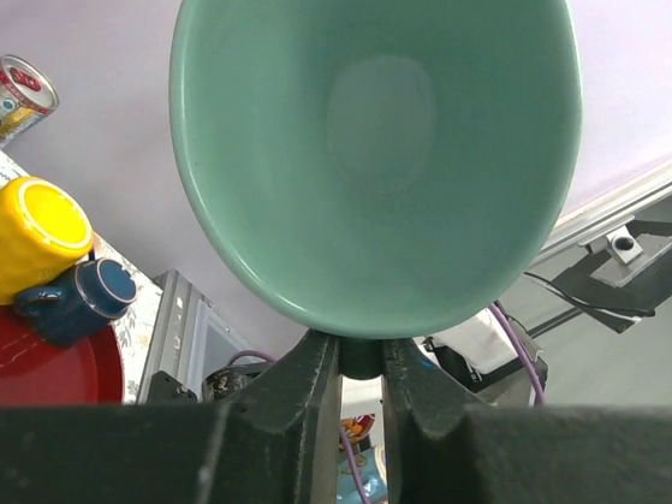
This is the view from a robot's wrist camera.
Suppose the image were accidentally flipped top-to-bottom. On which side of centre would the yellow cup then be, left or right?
left

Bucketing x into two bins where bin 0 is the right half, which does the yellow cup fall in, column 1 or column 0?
column 1

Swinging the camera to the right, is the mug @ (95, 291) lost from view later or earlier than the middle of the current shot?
earlier

